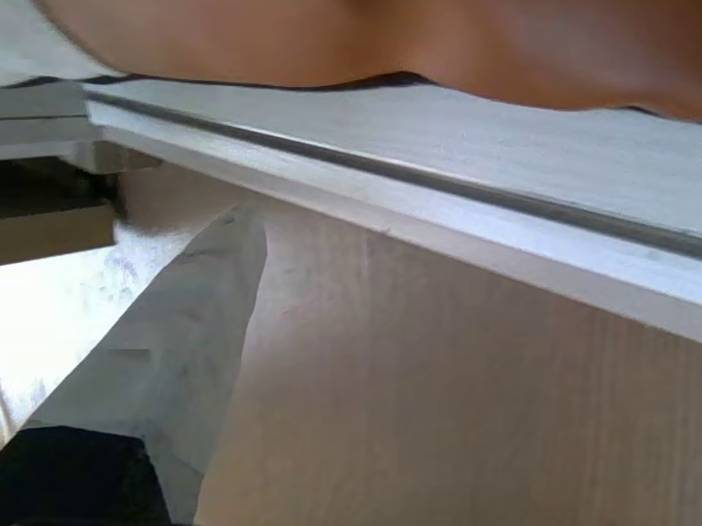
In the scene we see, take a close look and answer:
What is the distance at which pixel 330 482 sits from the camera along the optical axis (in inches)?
19.34

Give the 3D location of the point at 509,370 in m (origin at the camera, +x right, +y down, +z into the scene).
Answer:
(0.086, 0.058, 0.331)

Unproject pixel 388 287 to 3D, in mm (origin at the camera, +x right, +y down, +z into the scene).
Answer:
(25, 15, 391)

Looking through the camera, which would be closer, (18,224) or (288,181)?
(288,181)

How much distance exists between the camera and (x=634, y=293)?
0.194 m

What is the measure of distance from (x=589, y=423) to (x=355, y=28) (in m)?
0.234

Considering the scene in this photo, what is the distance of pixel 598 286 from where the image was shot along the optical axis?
0.670 feet

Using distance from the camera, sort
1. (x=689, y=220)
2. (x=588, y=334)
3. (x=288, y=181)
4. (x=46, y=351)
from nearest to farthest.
(x=689, y=220), (x=588, y=334), (x=288, y=181), (x=46, y=351)

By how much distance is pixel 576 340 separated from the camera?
295 mm

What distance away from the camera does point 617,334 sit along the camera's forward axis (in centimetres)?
27.8

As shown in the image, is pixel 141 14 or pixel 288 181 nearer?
pixel 141 14

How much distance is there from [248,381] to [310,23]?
1.445 feet

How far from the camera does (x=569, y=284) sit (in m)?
0.214

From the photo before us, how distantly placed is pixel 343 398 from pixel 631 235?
0.986ft

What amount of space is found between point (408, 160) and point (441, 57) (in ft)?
0.362

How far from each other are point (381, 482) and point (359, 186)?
0.814 ft

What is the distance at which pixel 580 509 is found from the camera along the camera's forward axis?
0.313m

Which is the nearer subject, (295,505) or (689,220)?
(689,220)

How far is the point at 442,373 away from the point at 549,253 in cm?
17.2

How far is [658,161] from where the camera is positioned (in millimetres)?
174

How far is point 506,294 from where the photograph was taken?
0.323 m

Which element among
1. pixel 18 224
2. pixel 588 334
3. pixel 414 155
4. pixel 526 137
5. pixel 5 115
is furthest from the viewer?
pixel 18 224

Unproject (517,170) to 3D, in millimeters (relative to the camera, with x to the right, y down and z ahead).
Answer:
(58, -33, 214)
